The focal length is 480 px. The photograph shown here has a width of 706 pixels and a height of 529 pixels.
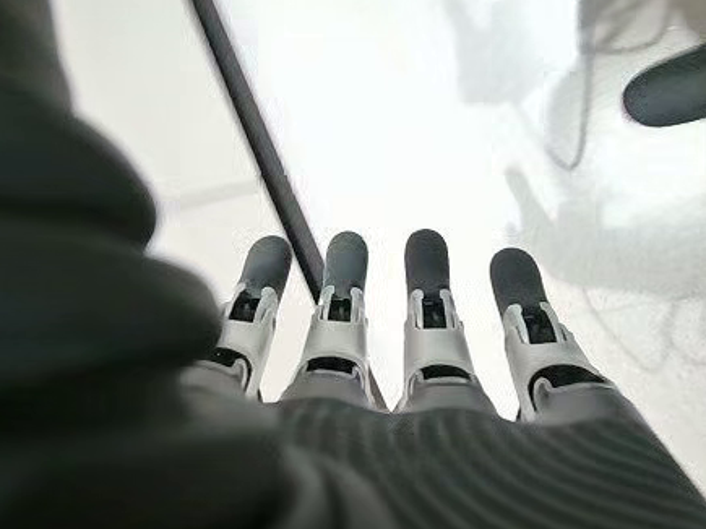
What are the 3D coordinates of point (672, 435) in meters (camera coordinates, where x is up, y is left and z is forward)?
(-0.191, -0.357, 0.541)

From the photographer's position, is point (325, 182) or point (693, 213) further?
point (325, 182)

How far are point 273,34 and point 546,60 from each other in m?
0.340

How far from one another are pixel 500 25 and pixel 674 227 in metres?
0.275

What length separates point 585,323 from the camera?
553 mm

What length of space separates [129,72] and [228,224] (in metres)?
0.170

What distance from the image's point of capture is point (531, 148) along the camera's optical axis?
1.731 feet

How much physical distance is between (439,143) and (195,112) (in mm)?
278

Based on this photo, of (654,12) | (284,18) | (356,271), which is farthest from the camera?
(284,18)

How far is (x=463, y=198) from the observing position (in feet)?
1.892

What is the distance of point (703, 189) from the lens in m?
0.465

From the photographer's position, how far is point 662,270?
502 mm

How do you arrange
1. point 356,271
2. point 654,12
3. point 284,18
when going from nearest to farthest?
point 356,271 → point 654,12 → point 284,18

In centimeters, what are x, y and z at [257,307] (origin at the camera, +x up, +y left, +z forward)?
(-1.0, 2.2, 10.8)

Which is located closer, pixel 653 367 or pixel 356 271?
pixel 356 271

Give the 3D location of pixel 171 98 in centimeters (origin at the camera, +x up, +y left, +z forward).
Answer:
(16.9, 18.4, 48.2)

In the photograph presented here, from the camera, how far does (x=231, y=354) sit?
0.295ft

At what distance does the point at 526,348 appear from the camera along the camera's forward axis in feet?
0.319

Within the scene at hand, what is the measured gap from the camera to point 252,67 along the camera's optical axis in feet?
1.945

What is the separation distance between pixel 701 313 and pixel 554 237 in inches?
6.34

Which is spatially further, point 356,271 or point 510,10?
point 510,10

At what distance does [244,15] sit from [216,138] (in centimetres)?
20.1

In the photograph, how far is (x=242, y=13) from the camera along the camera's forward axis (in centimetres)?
60.6
